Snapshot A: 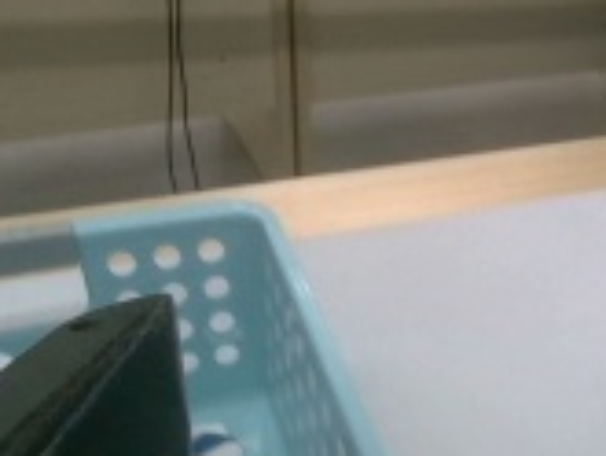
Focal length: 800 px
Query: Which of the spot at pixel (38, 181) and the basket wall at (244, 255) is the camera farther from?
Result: spot at pixel (38, 181)
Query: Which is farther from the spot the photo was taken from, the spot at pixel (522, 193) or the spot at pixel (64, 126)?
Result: spot at pixel (64, 126)
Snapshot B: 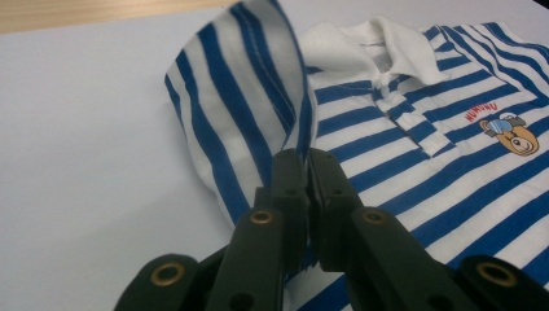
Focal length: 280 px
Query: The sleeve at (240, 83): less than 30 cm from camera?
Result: yes
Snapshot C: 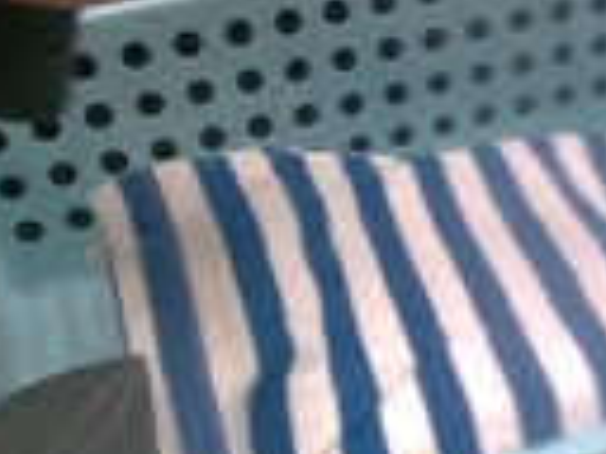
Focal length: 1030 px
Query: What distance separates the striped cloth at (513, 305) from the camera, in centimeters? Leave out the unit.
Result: 23.7
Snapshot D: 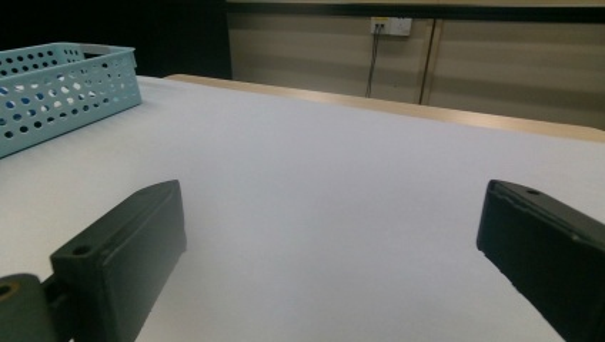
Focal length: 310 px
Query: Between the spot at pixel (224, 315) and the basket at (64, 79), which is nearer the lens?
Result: spot at pixel (224, 315)
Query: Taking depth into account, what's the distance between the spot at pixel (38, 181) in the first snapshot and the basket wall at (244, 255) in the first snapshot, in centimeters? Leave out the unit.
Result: 153.1
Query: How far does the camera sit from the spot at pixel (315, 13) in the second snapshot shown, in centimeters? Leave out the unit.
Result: 23.9
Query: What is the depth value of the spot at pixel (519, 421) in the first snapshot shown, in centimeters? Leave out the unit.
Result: 31.1
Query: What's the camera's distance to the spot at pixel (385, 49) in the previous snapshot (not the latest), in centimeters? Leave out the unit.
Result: 34.2
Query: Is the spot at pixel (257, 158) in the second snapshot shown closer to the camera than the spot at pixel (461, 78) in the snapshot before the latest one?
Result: yes
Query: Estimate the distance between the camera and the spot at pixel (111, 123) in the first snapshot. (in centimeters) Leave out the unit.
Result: 146.0
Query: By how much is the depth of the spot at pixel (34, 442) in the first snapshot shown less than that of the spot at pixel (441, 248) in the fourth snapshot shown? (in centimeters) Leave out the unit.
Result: 15.0
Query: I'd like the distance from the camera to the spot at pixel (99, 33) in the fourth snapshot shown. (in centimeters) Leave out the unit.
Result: 94.1
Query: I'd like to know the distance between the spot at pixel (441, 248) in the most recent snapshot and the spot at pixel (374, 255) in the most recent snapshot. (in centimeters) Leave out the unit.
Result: 5.0
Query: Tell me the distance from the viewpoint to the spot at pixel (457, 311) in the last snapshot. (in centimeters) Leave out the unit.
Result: 18.1
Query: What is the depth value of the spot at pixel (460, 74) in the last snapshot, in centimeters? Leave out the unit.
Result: 131.7
